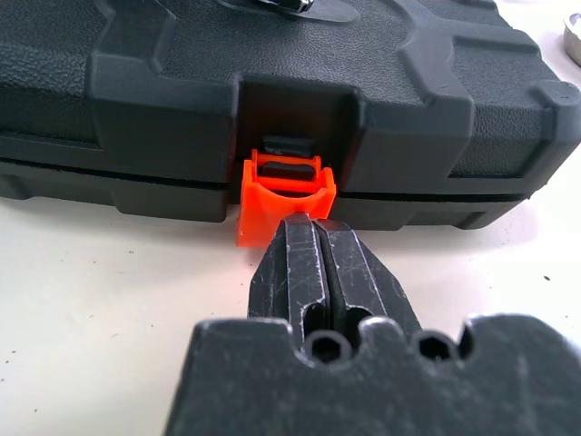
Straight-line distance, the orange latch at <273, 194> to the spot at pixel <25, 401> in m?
0.088 m
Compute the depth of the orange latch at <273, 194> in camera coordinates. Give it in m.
0.104 m
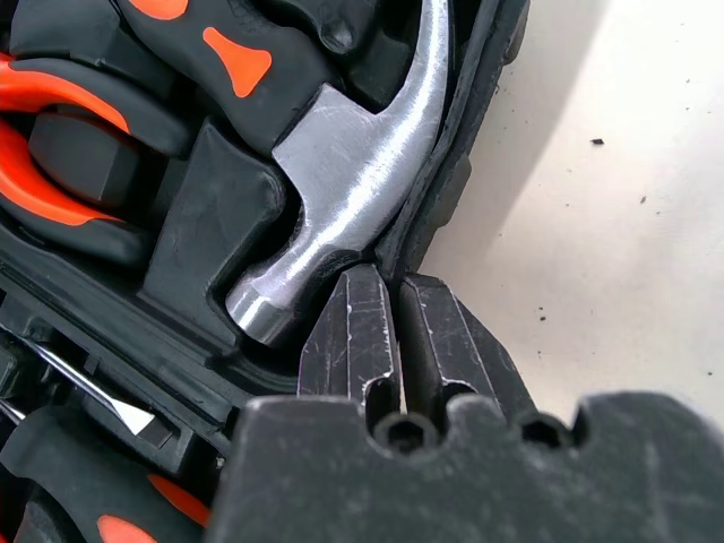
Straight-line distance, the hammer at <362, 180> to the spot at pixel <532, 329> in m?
0.059 m
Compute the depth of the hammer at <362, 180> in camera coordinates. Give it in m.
0.104 m
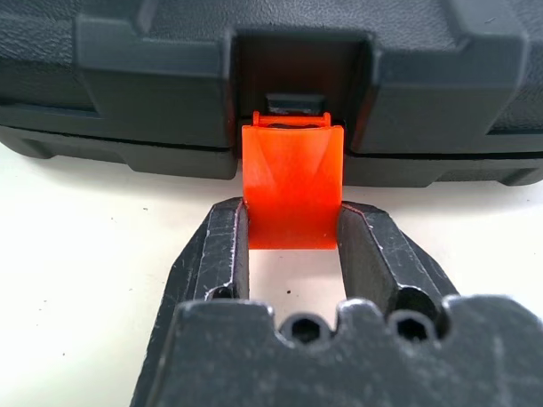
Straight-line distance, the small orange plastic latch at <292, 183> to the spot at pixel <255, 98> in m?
0.028 m
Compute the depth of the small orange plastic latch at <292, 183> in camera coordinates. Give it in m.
0.096 m
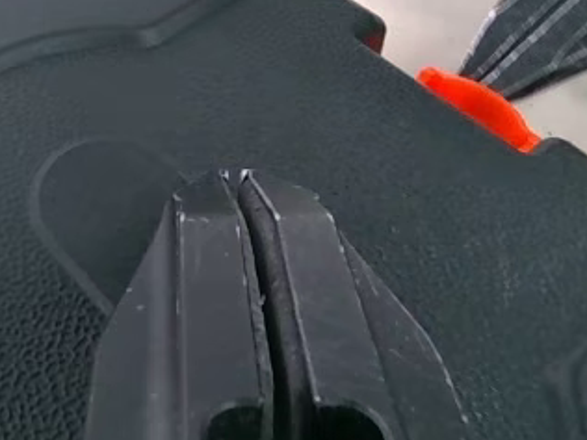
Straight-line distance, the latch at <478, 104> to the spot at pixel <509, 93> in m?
0.017 m
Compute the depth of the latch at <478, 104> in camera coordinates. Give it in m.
0.151 m
